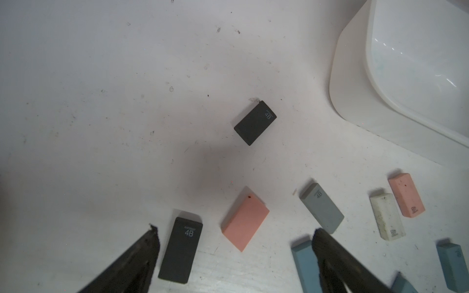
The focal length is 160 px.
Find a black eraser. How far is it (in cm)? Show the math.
Position in the image: (254, 123)
Edges: (241, 137), (269, 108)
Apparent size = sqrt((269 - 241)**2 + (137 - 108)**2) = 40 px
Real size ~ 4.5 cm
Distance = focal length * real size / apparent size = 160 * 4.5 / 40 = 18.0 cm
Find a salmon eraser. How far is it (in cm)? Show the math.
Position in the image: (403, 186)
Edges: (396, 200), (417, 191)
Apparent size = sqrt((417 - 396)**2 + (200 - 191)**2) = 23 px
Real size ~ 2.7 cm
Distance = focal length * real size / apparent size = 160 * 2.7 / 23 = 18.8 cm
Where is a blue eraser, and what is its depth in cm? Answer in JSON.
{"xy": [305, 257], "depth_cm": 16.0}
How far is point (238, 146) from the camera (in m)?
0.179
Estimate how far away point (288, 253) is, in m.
0.167
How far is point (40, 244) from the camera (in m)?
0.132
